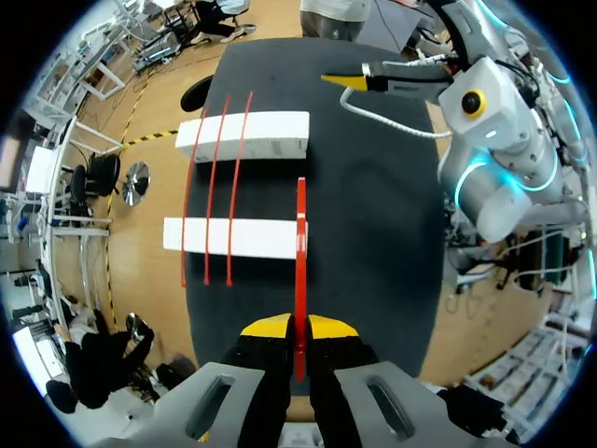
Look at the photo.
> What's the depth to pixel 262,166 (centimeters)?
about 44cm
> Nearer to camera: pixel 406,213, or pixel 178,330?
pixel 406,213
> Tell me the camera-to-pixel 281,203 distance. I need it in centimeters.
about 44cm
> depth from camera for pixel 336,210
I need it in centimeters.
about 44cm
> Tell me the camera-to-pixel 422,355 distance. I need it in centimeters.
about 44cm
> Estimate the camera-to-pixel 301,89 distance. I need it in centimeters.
about 45cm
